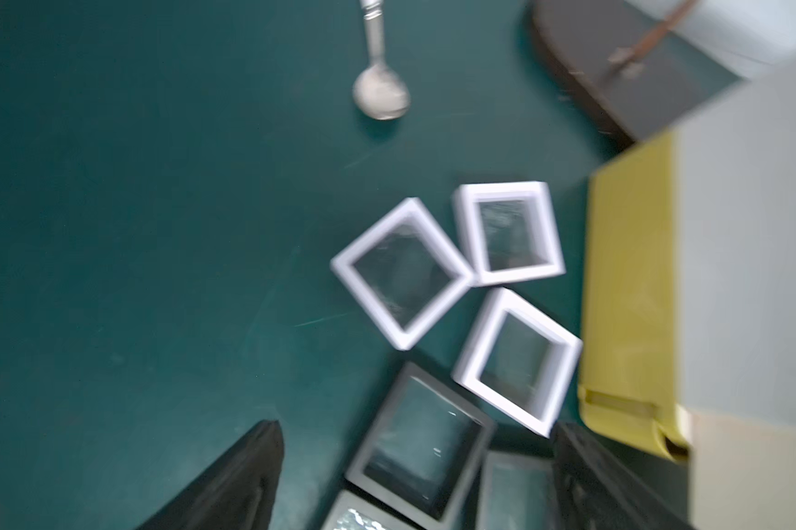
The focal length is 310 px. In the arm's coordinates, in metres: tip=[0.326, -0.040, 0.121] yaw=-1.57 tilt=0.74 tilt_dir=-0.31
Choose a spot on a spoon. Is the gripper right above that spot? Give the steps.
Spoon: at (381, 95)
Spot straight below the gripper: (372, 392)
Offset right in the image: about 0.000 m
Offset up in the image: about 0.193 m
Image right, in the arm's axes = (cos(yaw), sin(yaw)) = (cos(-1.57), sin(-1.57)) = (0.001, -1.000)
Image up, in the arm's axes = (-sin(yaw), cos(yaw)) = (1.000, 0.001)
Move = offset right * image right + offset up * image up = 0.000 * (0.001, -1.000) + 0.193 * (1.000, 0.001) = (0.193, 0.000) m
Goal = tip + move = (0.326, -0.040) + (0.193, 0.000) = (0.519, -0.040) m
Distance to move = sqrt(0.193^2 + 0.000^2) = 0.193 m
Lined up (within 0.02 m)? 0.193 >= 0.02, so no
